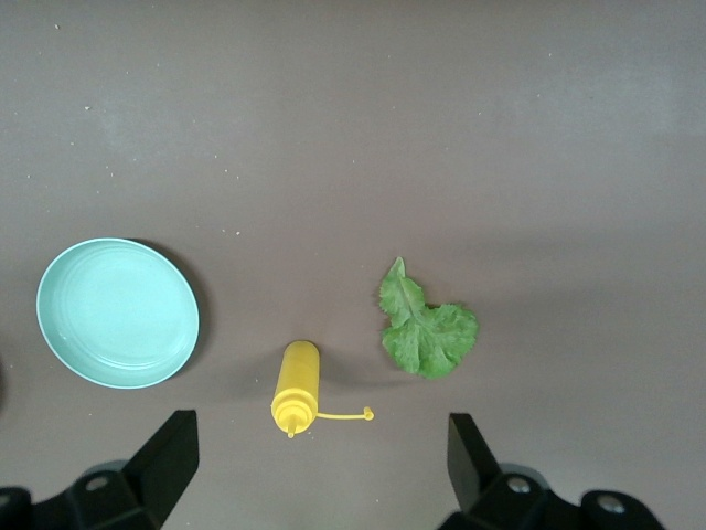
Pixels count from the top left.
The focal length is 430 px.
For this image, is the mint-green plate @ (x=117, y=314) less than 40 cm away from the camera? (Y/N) N
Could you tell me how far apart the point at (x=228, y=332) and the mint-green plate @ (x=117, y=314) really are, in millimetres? Approximately 145 mm.
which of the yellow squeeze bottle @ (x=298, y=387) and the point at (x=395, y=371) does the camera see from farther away The point at (x=395, y=371) is deeper.
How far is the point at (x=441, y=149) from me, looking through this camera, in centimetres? Roughly 51.6 cm from the viewpoint.
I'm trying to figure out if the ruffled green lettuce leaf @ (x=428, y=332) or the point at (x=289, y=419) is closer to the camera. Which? Looks like the point at (x=289, y=419).
